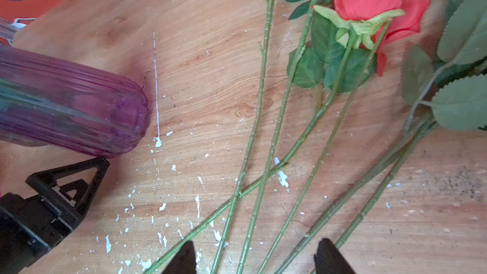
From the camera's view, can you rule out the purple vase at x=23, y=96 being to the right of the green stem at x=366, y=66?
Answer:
Yes
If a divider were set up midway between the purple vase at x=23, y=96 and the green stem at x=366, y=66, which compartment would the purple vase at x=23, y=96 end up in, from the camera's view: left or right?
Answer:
Left
